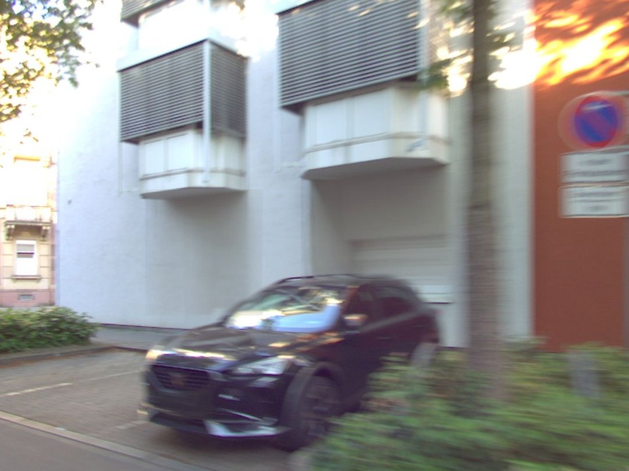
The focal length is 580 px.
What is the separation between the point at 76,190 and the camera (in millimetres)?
16496

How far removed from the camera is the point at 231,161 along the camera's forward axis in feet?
41.8

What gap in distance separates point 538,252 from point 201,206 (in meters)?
7.44

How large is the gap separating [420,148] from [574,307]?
343 cm

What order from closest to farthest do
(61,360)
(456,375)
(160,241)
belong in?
(456,375), (61,360), (160,241)

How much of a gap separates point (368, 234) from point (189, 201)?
4456mm

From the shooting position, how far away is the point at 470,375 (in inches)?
334

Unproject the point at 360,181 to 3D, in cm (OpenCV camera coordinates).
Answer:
(85, -99, 1134)

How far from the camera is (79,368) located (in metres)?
9.55

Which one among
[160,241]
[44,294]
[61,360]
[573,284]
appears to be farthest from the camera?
[44,294]

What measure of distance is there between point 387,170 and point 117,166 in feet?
26.3

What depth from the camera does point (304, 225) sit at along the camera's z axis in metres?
12.0

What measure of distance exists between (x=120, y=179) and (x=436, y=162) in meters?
8.93

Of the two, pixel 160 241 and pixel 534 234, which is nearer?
pixel 534 234

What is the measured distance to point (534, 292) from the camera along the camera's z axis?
9.75 m

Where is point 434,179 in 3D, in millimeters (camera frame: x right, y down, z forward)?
(2096, -957, 10582)

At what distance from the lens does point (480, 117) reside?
4.30 metres

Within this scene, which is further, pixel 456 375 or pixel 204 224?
pixel 204 224

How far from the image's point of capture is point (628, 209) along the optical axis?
6262mm

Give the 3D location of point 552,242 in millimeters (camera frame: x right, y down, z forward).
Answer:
(3764, 121, 9657)

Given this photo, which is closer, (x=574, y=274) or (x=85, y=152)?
(x=574, y=274)

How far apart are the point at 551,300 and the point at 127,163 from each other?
1083 cm

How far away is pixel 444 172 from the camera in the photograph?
1045cm
